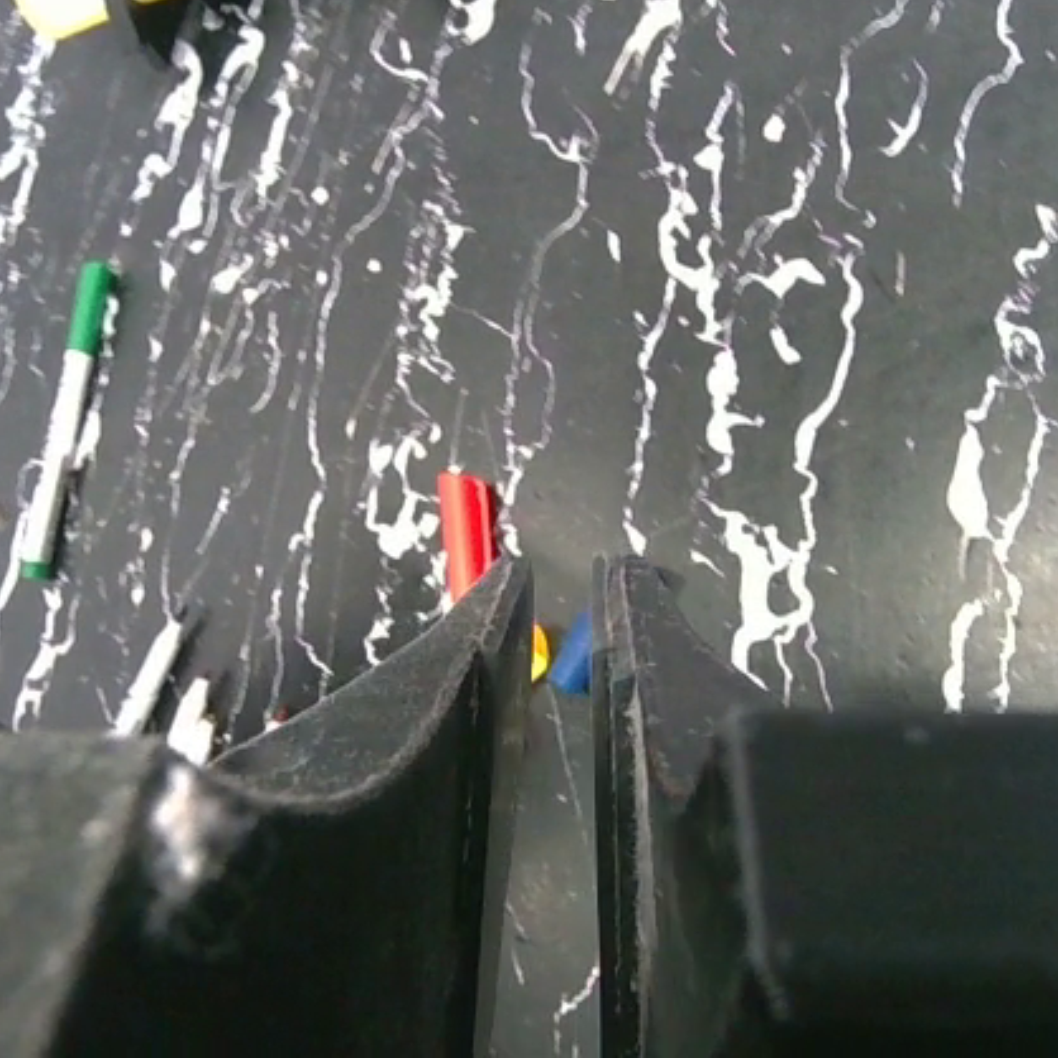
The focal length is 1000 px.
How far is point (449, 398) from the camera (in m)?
0.332
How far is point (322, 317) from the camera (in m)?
0.371
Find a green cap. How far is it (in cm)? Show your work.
Pixel: (97, 279)
Edge pixels: (80, 350), (101, 264)
Size in pixels = sqrt((101 - 80)^2 + (350 - 264)^2) = 89 px
Physical size ≈ 4.0 cm
Depth = focal length * physical size / size in pixels = 1000 * 4.0 / 89 = 44.9 cm
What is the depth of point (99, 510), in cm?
41.5
